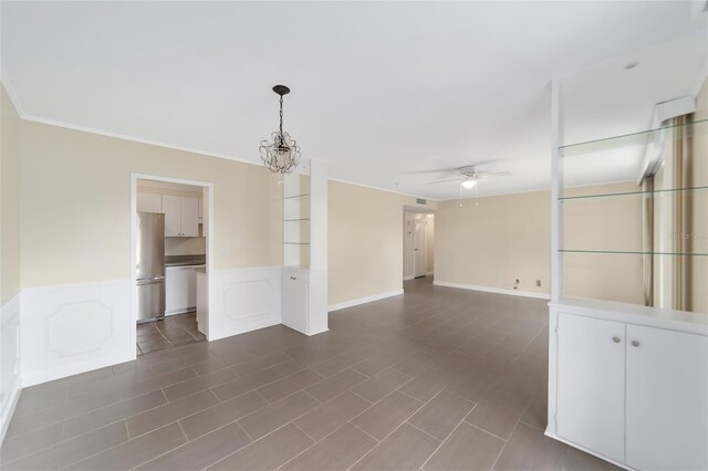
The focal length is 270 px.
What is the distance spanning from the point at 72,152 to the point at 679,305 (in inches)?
226

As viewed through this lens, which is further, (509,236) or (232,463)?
(509,236)

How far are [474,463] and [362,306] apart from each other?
13.1 feet

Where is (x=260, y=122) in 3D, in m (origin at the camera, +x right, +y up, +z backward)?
(-0.93, 1.12, -2.70)

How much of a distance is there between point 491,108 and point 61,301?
14.9ft

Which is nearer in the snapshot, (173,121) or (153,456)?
(153,456)

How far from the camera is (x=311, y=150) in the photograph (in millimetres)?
3600

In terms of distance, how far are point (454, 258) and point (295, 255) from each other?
487cm

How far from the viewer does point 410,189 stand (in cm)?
641

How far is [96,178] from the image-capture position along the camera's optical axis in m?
2.95

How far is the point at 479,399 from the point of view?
7.82 ft

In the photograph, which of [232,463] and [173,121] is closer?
[232,463]

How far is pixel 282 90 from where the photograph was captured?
6.79 ft

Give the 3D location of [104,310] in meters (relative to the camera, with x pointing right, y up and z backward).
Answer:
(-2.74, -0.82, -3.00)

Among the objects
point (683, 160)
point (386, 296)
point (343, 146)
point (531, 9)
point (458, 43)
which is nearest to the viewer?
point (531, 9)

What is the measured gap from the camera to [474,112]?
2.49 metres

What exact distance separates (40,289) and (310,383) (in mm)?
2766

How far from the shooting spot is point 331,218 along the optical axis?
5.33 meters

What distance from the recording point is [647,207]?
2.88m

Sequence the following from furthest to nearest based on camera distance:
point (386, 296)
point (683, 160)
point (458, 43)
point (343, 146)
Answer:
point (386, 296) → point (343, 146) → point (683, 160) → point (458, 43)

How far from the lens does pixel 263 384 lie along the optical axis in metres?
2.63

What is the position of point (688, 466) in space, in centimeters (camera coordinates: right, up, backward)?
(180, -124, -146)

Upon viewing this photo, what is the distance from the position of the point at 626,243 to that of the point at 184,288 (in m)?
6.07
